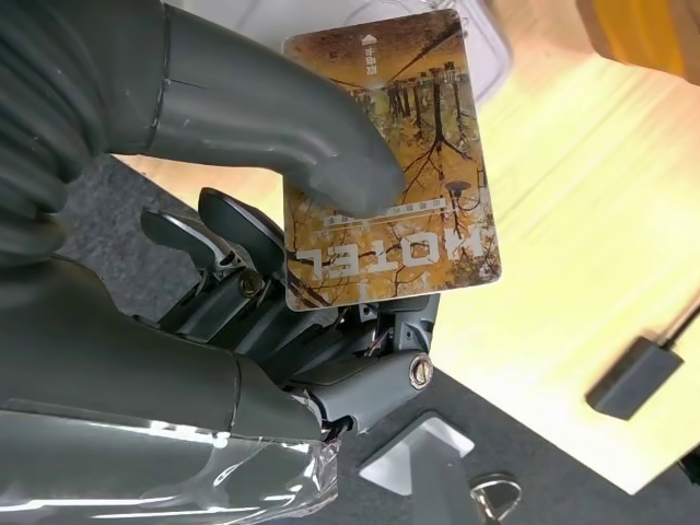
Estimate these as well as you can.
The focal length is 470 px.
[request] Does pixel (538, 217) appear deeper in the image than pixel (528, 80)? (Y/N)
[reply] Y.
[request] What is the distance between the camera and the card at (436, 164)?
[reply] 4.8 in.
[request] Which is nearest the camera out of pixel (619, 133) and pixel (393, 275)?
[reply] Pixel (393, 275).
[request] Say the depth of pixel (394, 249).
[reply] 4.9 in.
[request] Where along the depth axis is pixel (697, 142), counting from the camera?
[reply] 10.6 in.
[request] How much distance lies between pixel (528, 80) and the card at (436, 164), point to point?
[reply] 5.3 in.
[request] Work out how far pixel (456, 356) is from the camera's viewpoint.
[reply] 12.0 in.
